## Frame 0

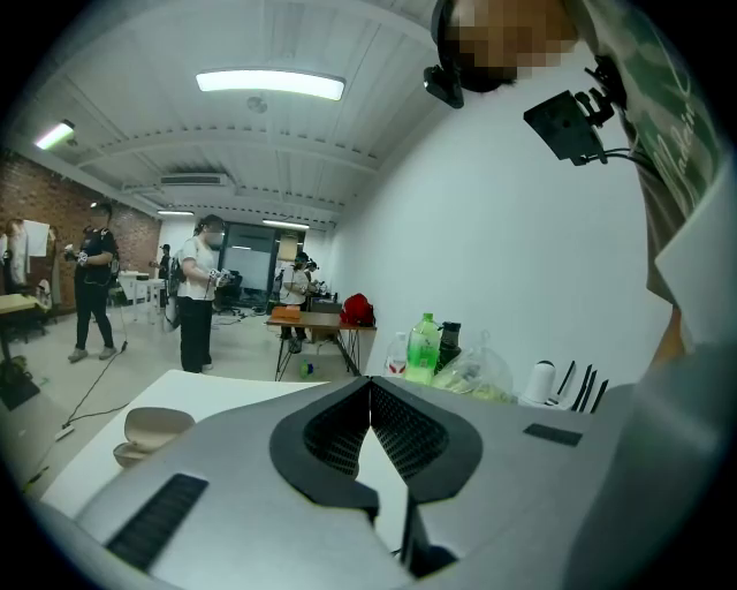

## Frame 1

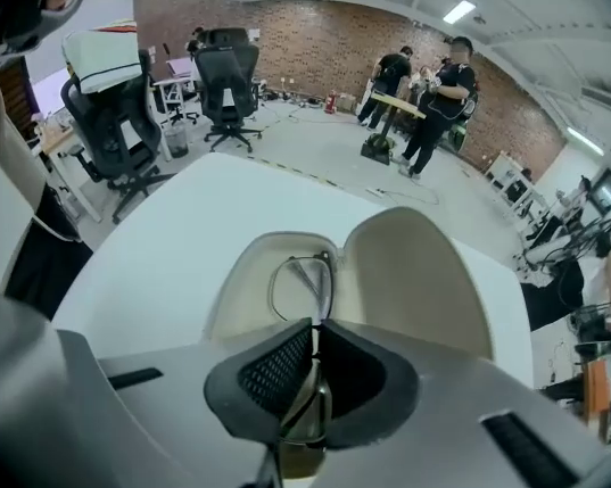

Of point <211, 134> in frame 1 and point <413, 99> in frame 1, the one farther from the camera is point <413, 99> in frame 1.
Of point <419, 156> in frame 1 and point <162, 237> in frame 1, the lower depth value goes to point <162, 237> in frame 1.
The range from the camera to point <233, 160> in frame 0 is 6.5 feet.
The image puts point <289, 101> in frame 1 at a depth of 9.8 feet.
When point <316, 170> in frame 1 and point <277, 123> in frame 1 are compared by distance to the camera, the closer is point <316, 170> in frame 1.
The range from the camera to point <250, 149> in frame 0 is 5.9 feet.
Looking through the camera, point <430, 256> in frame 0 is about 3.5 feet away.
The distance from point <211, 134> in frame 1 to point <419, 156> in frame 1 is 8.3 feet.
